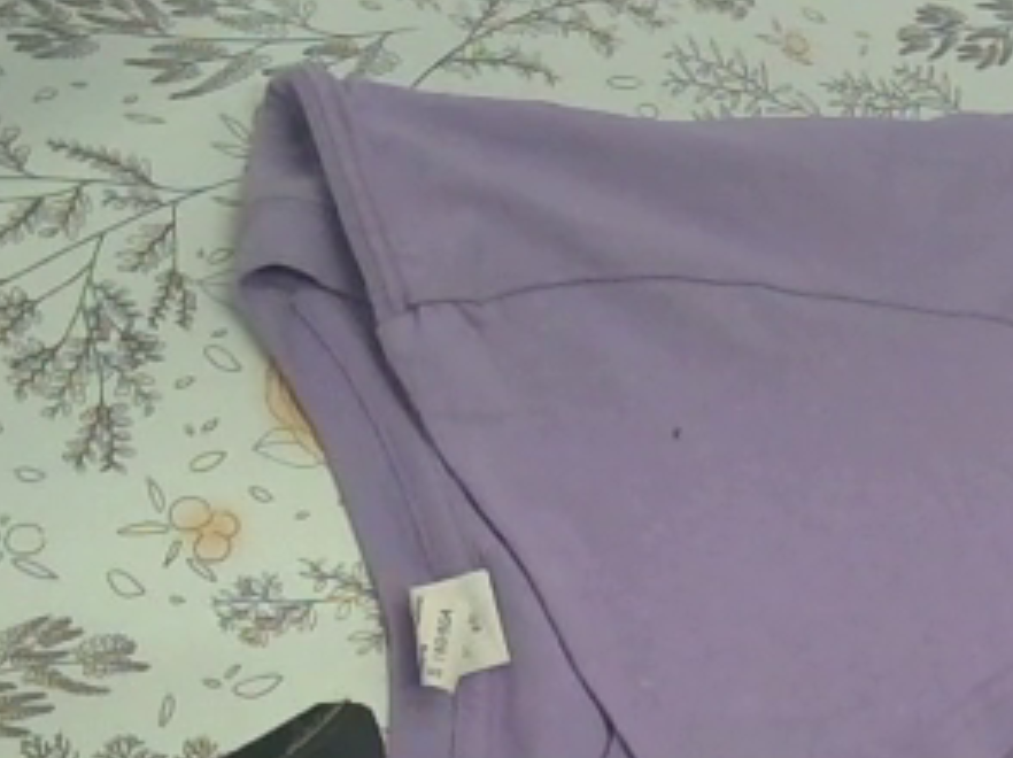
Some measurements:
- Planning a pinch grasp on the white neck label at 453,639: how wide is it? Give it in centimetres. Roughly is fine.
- Probably around 2 centimetres.
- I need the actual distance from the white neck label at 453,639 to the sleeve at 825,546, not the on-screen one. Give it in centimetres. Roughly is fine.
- It comes to 11 centimetres.
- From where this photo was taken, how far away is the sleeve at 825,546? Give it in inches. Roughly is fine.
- It's 15 inches away.
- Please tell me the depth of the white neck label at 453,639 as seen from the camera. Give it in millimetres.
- Around 334 millimetres.
